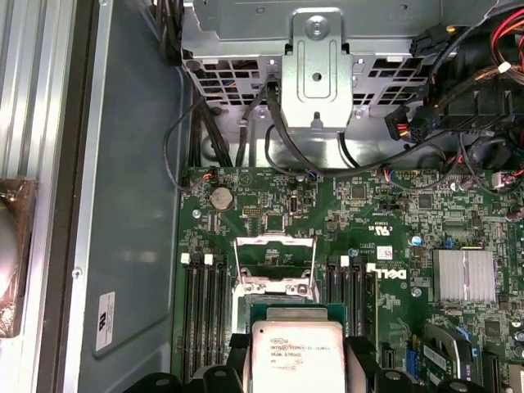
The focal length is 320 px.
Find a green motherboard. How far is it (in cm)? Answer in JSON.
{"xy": [391, 245], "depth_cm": 28.3}
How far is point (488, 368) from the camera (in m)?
0.259
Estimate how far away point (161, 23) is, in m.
0.231
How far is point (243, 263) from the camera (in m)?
0.291
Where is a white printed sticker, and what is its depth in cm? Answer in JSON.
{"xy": [106, 304], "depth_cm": 18.4}
